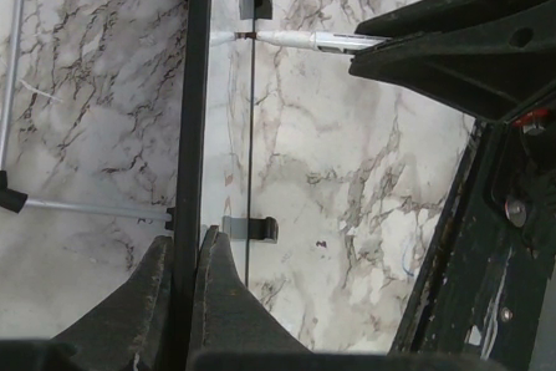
Relative to my fingers, the marker at (x=324, y=41) is on my right.
Moving straight along its axis, the tool tip reaches the level of the marker at (x=324, y=41) after 141 millimeters.
